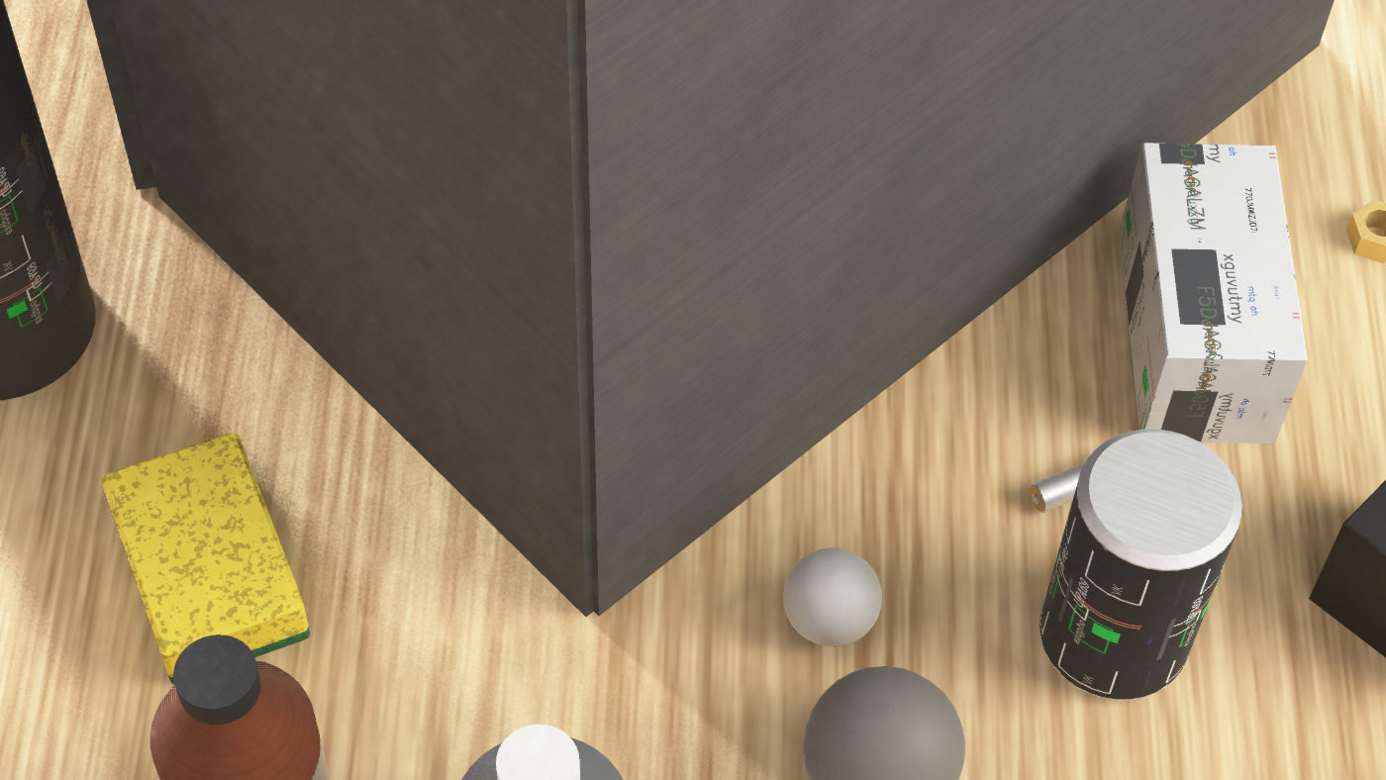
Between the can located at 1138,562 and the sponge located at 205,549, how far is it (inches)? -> 16
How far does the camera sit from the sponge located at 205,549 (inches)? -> 43
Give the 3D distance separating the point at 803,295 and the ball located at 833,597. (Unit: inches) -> 5
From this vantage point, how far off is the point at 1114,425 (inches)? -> 46
